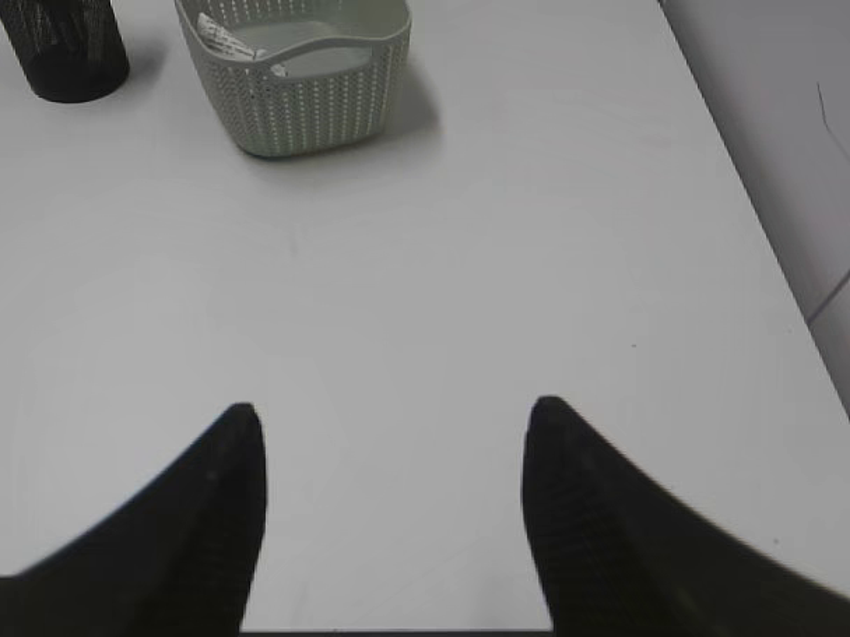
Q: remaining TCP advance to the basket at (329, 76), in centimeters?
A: Approximately 36.5 cm.
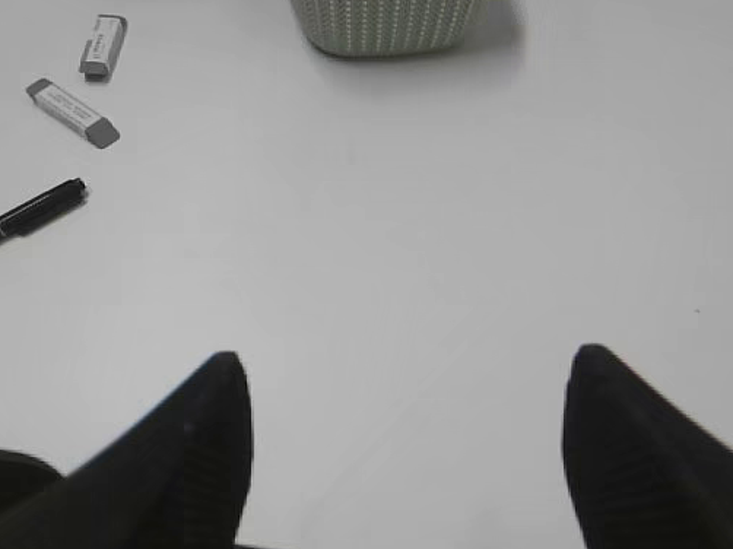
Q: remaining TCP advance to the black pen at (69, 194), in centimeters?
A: Approximately 28.4 cm.
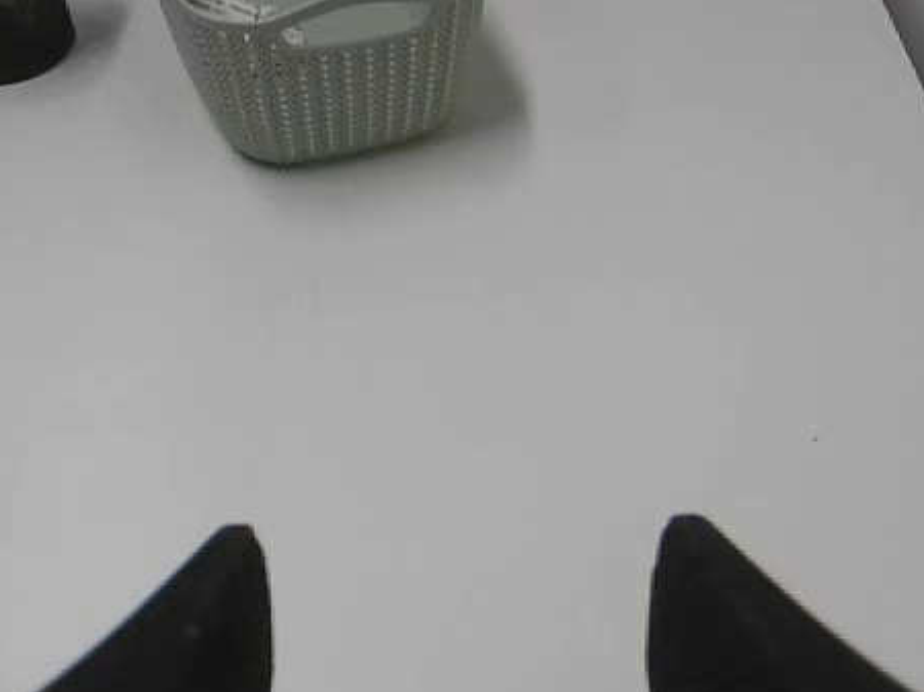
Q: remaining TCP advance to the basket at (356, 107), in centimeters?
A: Approximately 38.4 cm.
